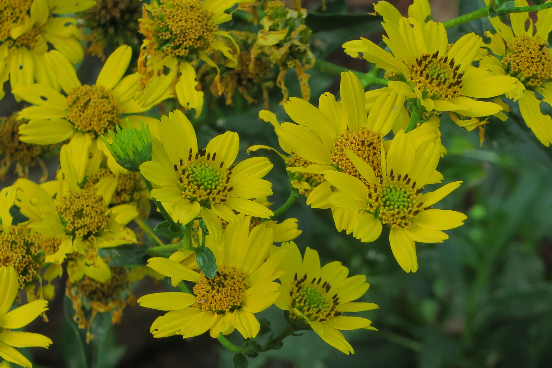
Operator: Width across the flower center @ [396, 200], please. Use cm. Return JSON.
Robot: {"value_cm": 1.9}
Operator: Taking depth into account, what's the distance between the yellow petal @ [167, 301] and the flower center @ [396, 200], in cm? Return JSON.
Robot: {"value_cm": 7.7}
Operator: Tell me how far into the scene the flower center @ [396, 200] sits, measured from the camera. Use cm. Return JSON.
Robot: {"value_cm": 24.6}
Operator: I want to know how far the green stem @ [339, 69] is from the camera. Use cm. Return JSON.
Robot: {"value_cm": 30.1}
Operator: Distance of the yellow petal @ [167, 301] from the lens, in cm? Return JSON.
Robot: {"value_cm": 23.9}
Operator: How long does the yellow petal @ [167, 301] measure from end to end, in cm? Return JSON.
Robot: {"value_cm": 1.8}
